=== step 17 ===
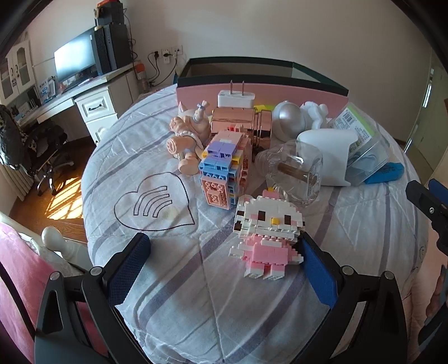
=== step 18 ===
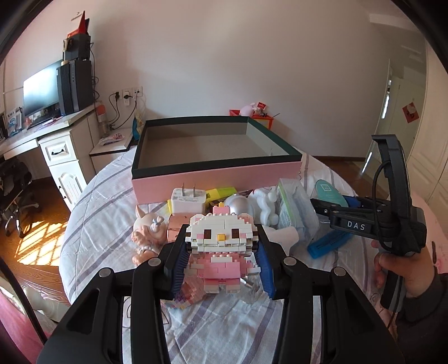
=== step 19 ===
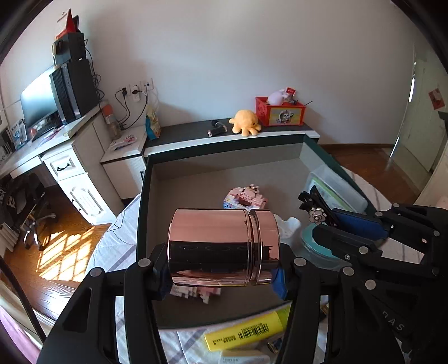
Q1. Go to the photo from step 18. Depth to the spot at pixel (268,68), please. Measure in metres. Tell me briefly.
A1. Roughly 1.247 m from the viewpoint.

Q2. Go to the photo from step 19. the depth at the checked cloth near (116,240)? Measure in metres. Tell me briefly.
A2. Approximately 0.204 m.

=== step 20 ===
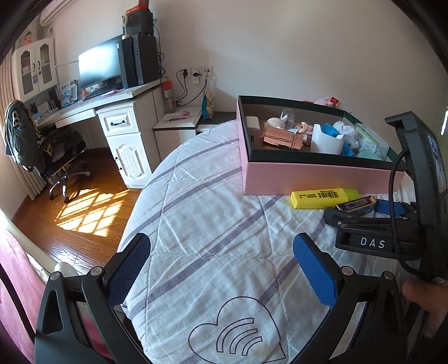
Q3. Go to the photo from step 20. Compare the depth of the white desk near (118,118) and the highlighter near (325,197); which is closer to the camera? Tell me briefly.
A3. the highlighter

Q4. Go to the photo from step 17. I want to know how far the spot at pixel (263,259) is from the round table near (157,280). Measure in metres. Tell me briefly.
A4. roughly 0.065 m

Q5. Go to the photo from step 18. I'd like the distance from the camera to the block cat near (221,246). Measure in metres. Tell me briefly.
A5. 0.095 m, roughly.

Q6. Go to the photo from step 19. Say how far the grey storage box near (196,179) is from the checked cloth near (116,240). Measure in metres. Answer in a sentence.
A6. My estimate is 0.160 m.

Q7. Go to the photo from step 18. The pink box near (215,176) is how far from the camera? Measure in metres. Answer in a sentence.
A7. That's 0.248 m.

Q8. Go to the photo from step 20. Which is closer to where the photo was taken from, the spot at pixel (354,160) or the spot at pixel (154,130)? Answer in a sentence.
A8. That would be the spot at pixel (354,160).

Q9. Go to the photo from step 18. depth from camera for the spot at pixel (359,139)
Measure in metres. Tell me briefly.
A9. 2.070 m or so.

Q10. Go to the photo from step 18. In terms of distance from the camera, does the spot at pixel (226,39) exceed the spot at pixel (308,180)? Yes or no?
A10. Yes.

